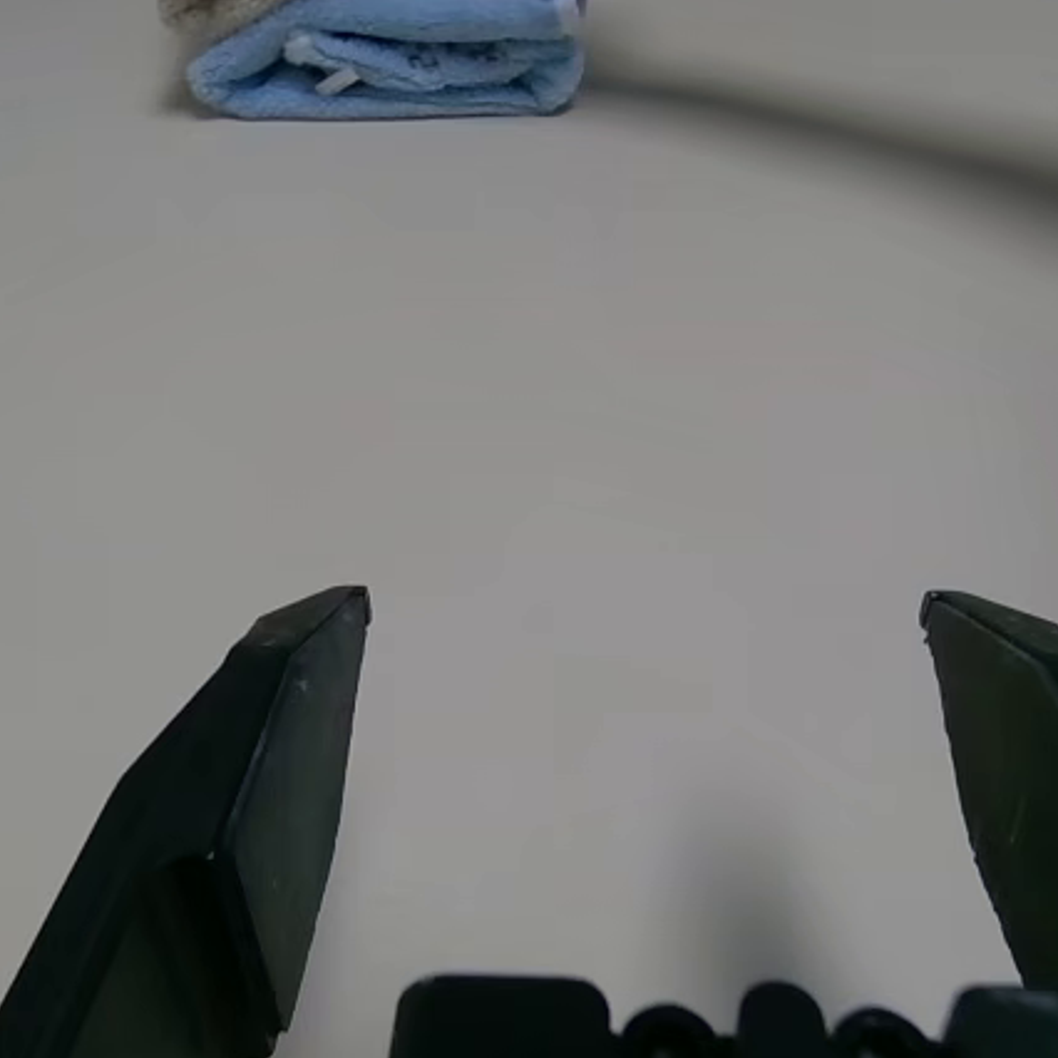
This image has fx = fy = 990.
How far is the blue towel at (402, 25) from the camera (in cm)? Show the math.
Real span: about 14.5 cm
Edges: (240, 31), (580, 19)
Span in the image = sqrt((580 - 240)^2 + (31 - 19)^2) = 340 px
Distance = focal length * real span / span in the image = 990 * 14.5 / 340 = 42.2 cm
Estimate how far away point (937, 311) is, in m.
0.318
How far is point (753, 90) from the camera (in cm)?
46.9
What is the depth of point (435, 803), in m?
0.179
